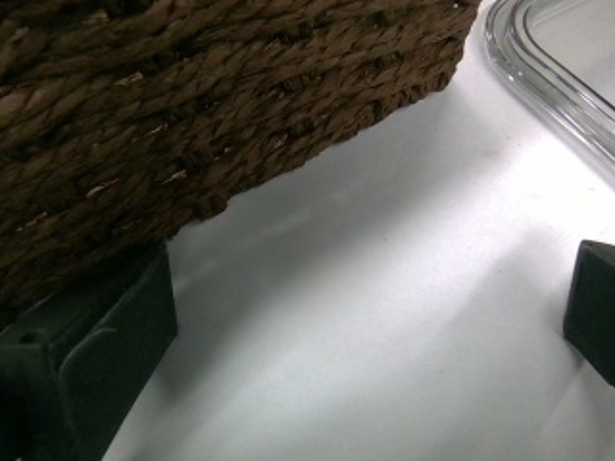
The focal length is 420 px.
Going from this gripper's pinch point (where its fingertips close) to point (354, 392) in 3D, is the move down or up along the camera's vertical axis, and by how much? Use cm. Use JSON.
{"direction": "down", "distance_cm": 2.7}

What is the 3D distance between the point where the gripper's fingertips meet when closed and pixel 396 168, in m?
0.026

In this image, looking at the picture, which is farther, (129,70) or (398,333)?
(398,333)

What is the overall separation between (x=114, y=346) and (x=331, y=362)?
0.045m

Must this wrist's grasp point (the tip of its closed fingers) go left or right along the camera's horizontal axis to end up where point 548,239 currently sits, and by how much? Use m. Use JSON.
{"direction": "right", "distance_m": 0.046}

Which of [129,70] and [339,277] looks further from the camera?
[339,277]

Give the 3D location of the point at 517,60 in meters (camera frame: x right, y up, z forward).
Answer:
(0.067, 0.054, 0.127)

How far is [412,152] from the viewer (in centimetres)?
11.6

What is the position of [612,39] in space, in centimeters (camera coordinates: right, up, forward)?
(10.3, 6.5, 13.4)

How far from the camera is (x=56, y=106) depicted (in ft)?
0.224

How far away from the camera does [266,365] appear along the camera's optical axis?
0.301 ft

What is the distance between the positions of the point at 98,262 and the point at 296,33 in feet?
0.202

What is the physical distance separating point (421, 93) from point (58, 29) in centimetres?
8.9

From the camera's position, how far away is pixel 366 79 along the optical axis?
0.099 m

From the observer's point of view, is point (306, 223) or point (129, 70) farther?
point (306, 223)

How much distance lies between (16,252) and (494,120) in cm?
12.3

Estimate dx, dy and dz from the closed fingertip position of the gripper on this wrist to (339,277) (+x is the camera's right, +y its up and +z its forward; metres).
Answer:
(-0.008, -0.004, -0.013)

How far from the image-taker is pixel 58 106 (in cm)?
6.8

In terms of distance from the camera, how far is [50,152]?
7.3cm

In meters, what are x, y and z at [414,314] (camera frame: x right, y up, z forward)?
(0.025, -0.019, 0.095)

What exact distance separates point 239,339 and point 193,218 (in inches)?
1.23

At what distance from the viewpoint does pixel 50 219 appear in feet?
0.265

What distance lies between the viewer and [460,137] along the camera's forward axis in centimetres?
11.8

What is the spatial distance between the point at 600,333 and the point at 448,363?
30 millimetres

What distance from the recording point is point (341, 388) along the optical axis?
0.291 feet
